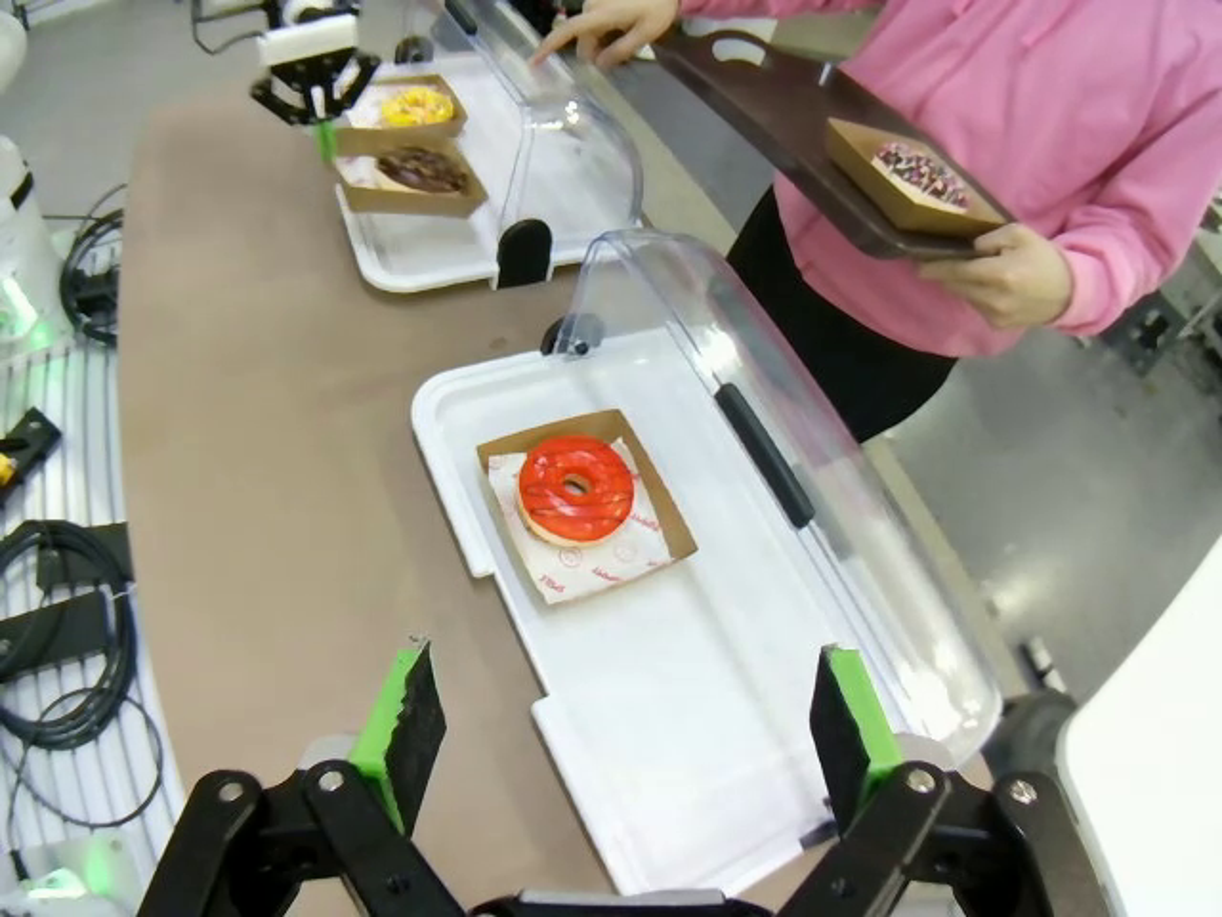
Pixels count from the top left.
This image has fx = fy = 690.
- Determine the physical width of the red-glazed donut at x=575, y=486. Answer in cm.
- 8.8 cm
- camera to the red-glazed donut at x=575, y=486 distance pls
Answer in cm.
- 53.1 cm
